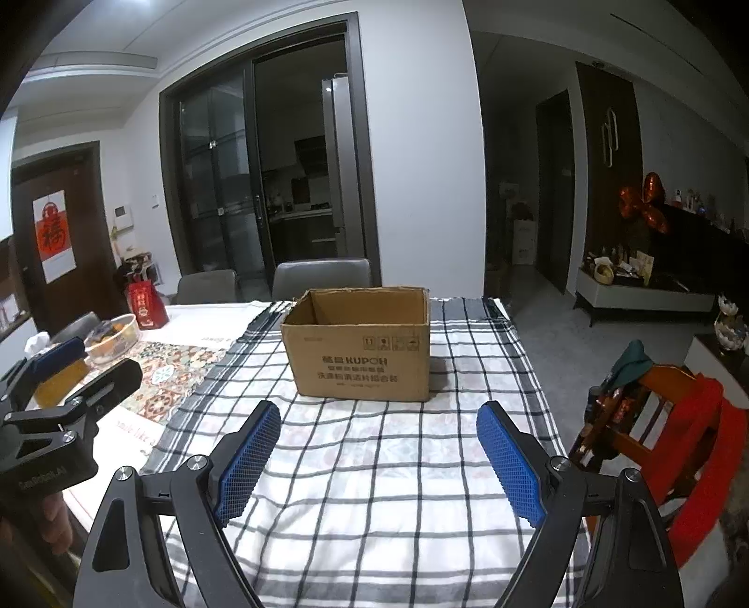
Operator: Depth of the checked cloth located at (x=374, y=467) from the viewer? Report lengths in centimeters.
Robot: 36.1 cm
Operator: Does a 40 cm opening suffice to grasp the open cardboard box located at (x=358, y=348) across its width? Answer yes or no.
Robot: yes
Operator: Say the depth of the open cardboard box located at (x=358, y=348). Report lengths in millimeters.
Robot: 430 mm
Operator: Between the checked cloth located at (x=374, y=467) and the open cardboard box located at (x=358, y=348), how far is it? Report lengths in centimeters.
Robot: 17.7 cm
